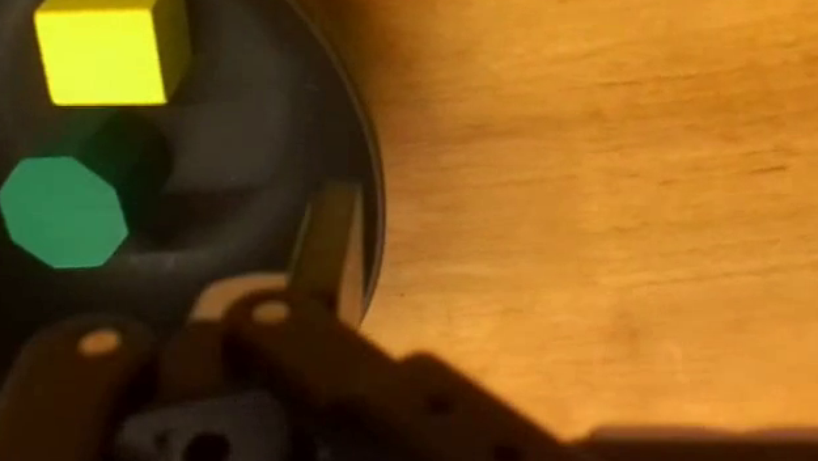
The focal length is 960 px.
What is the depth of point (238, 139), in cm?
30.8
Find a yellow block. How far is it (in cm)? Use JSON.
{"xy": [106, 55], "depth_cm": 26.9}
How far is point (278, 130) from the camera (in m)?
0.305
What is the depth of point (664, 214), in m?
0.311
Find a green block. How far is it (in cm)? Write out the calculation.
Pixel: (63, 215)
Edge pixels: (27, 250), (145, 120)
Span in the image = √((145 - 27)² + (250 - 120)²) = 176 px
Real span ≈ 5.2 cm
Distance = focal length × real span / span in the image = 960 × 5.2 / 176 = 28.4 cm
